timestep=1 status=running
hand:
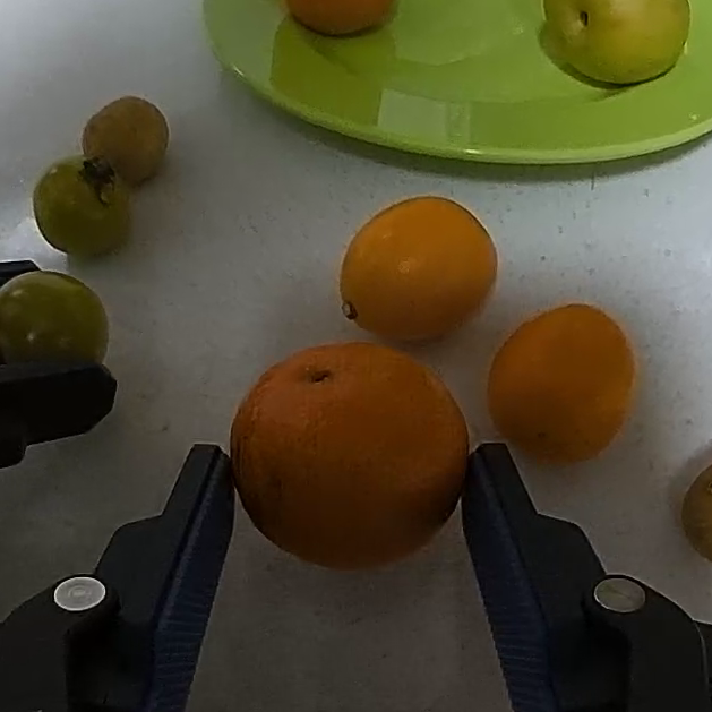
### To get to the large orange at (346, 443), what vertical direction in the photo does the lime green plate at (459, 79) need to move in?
Down

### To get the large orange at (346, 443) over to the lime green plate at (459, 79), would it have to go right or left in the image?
Right

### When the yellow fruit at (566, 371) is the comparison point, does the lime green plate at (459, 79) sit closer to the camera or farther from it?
Farther

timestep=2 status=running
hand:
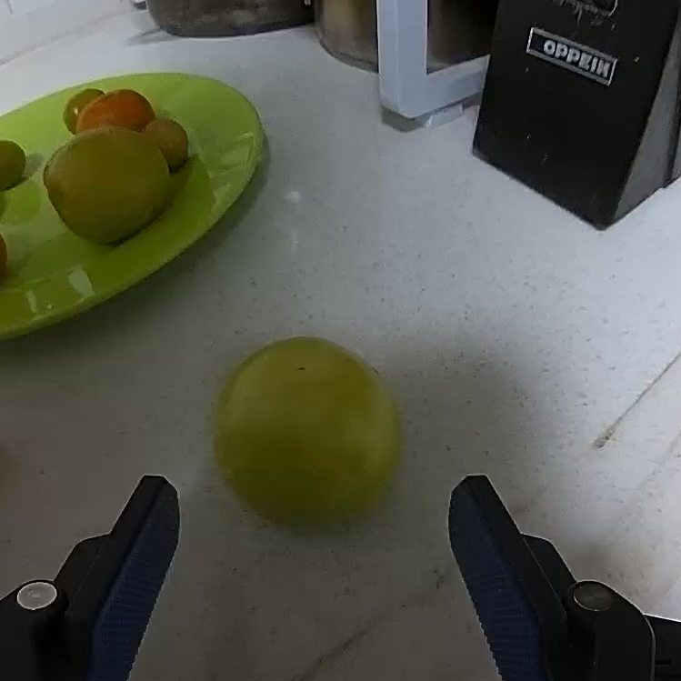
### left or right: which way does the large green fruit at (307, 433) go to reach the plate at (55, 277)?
Left

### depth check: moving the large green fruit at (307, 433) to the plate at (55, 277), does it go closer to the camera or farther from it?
Farther

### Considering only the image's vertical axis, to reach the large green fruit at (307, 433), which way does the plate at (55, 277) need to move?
Down

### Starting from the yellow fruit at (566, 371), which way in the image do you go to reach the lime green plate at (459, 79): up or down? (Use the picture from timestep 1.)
Up

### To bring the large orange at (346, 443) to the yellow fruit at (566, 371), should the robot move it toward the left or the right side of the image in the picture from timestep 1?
Right

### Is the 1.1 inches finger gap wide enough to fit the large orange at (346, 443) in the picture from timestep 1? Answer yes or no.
No

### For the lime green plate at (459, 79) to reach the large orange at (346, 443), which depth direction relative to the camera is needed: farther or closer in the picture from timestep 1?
Closer

